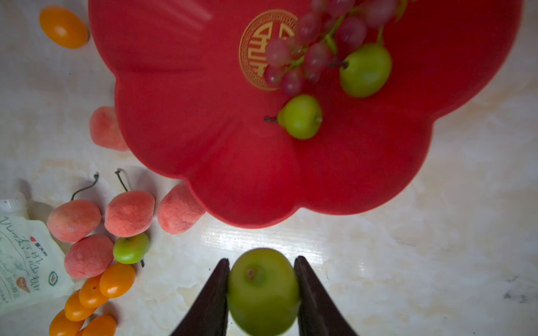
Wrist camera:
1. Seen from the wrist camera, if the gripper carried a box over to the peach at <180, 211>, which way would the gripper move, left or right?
Left
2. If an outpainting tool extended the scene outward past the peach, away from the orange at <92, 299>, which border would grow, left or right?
Right
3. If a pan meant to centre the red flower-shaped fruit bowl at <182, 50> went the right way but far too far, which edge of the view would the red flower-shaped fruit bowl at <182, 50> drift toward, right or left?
Right
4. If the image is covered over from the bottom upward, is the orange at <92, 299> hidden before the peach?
Yes
